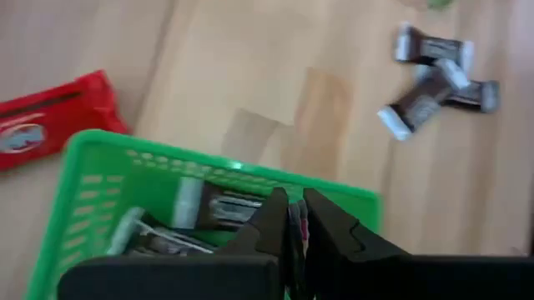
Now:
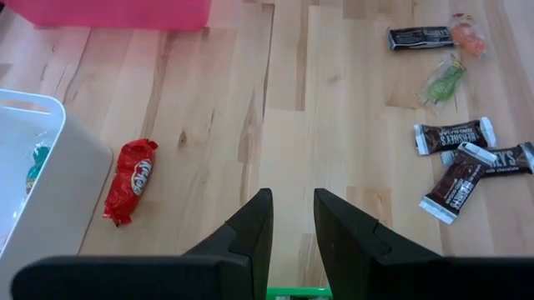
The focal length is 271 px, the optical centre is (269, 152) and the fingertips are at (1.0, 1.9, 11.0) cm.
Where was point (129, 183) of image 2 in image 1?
out of view
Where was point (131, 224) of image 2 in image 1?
out of view
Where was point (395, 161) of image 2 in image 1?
[369, 56]
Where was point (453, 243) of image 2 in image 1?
[397, 163]
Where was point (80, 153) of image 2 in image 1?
out of view
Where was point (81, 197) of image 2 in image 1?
out of view
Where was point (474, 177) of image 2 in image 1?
[441, 97]
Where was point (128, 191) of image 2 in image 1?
out of view
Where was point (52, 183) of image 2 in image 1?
out of view
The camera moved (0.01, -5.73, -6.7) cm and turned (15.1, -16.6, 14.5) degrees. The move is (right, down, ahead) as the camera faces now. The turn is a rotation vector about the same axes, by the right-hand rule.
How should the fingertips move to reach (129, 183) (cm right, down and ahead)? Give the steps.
Same point in image 1: out of view, so can't triangulate
Depth ≈ 25.0 cm
Right of the camera = (x - centre x) * depth / focal length = (129 - 269) * 25.0 / 271 = -12.9 cm
Down from the camera = (y - centre y) * depth / focal length = (183 - 152) * 25.0 / 271 = 2.9 cm
Offset = (right, down, depth) - fingertips = (-12.9, 2.9, 25.0) - (1.0, 1.9, 11.0) = (-13.9, 1.0, 14.0) cm
Would closing now pinch that exact spot? no
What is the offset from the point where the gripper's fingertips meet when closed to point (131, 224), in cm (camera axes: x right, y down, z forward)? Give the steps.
Same point in image 1: out of view, so can't triangulate
Depth ≈ 25.7 cm
Right of the camera = (x - centre x) * depth / focal length = (131 - 269) * 25.7 / 271 = -13.1 cm
Down from the camera = (y - centre y) * depth / focal length = (224 - 152) * 25.7 / 271 = 6.8 cm
Offset = (right, down, depth) - fingertips = (-13.1, 6.8, 25.7) - (1.0, 1.9, 11.0) = (-14.1, 4.9, 14.7) cm
Would closing now pinch that exact spot? no
